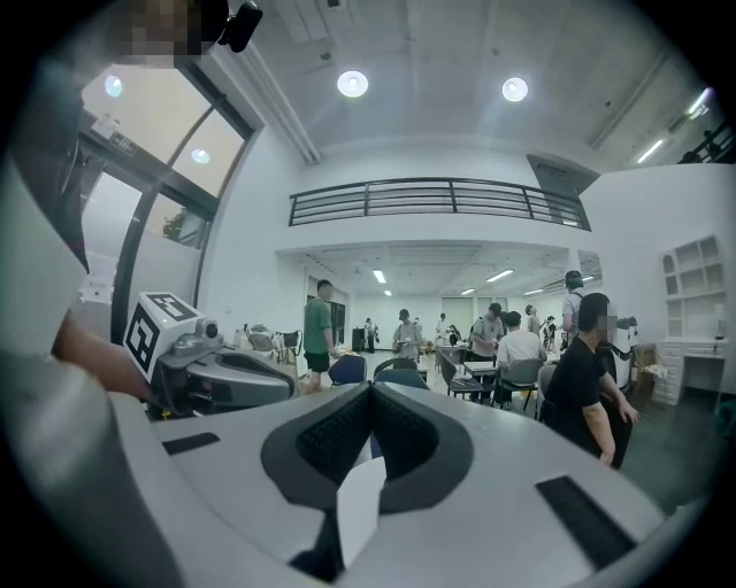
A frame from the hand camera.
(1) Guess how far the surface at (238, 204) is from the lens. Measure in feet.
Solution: 6.9
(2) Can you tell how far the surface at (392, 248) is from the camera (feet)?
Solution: 11.5
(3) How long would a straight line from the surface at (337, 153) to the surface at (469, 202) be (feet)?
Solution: 10.3
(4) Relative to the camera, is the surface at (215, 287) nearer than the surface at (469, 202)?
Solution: yes
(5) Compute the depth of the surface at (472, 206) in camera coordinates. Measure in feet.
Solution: 8.6
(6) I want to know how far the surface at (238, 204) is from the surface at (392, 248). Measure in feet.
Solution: 9.4
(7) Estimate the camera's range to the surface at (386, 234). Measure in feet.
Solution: 8.6
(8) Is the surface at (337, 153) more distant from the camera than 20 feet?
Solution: no
